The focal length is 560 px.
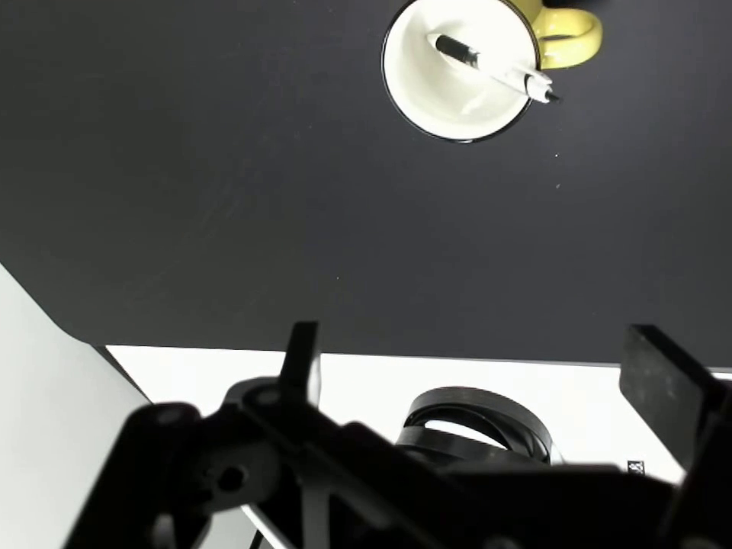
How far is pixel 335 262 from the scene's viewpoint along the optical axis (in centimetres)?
61.3

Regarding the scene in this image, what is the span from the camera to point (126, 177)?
62.7cm

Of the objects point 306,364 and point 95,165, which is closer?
point 306,364

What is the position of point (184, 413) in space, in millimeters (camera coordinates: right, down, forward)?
(-35, 27, 108)

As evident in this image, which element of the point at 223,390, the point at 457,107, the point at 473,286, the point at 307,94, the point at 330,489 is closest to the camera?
the point at 330,489

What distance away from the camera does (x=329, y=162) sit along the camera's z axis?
1.721 feet

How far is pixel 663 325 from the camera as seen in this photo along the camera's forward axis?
1.736ft

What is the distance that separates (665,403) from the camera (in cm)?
13.6

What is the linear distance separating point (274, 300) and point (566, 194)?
37.2 centimetres

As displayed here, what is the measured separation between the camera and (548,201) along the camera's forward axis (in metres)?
0.48

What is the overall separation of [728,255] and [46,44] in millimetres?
641

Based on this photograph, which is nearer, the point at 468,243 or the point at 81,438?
the point at 468,243

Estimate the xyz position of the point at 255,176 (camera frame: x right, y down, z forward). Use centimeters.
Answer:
(-11.1, -9.9, 56.5)

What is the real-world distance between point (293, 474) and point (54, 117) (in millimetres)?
627

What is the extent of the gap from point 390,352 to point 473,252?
0.20 m

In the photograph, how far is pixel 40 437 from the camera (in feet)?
4.75

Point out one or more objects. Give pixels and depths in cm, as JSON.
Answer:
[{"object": "cup", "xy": [440, 103], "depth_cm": 37.1}, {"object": "pen", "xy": [488, 65], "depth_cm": 34.8}]

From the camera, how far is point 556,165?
17.84 inches
